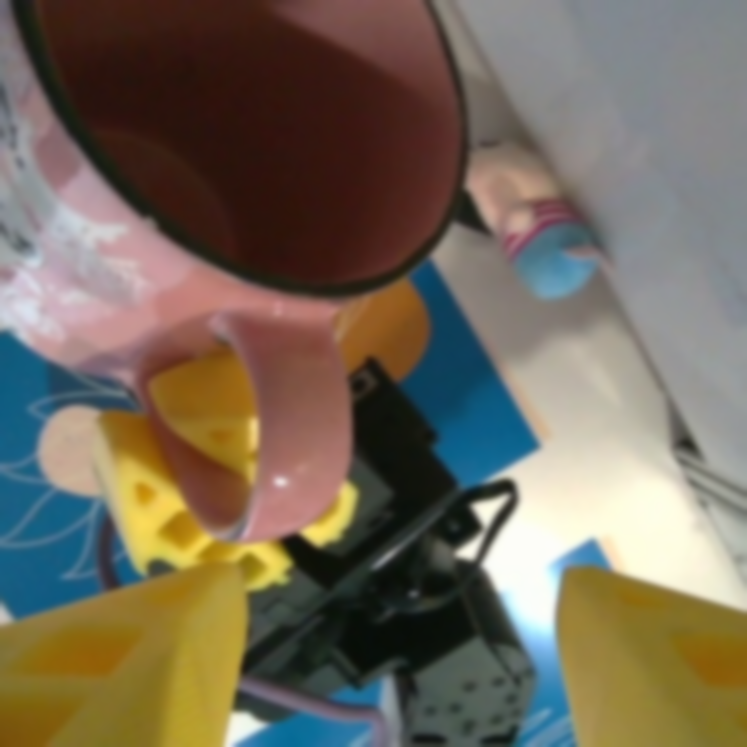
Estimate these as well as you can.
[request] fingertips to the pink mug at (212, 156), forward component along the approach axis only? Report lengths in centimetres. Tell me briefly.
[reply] Close to 13.7 centimetres.
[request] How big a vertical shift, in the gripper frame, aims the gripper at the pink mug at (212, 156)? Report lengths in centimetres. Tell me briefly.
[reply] Around 4.7 centimetres up, I think.
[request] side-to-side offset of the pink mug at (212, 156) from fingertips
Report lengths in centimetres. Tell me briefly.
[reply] Approximately 6.1 centimetres left.
